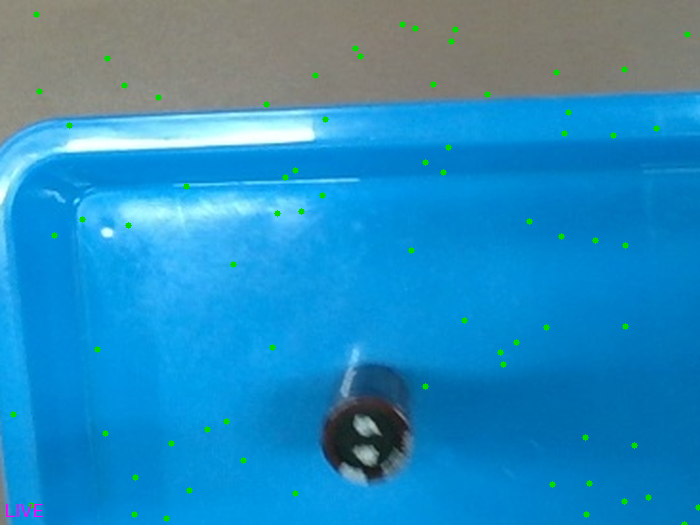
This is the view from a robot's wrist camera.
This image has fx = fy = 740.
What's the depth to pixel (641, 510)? Maybe 11.2 inches.
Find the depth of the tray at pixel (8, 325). The tray at pixel (8, 325) sits about 10.4 inches away.
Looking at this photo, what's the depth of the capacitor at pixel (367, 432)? 9.5 inches or so.
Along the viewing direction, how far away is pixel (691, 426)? Roughly 11.1 inches.
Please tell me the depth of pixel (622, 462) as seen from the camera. Pixel (622, 462) sits about 11.2 inches away.
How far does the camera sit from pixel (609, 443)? Pixel (609, 443) sits about 11.2 inches away.
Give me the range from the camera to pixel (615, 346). It's about 11.0 inches away.
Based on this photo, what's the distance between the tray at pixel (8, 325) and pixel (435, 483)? Best guess: 6.8 inches.
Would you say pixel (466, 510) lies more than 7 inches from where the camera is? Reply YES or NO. YES
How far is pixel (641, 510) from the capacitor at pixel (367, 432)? Around 4.9 inches, point to point.
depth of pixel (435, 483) Approximately 11.4 inches.
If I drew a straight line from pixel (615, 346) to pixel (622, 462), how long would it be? The distance is about 1.8 inches.
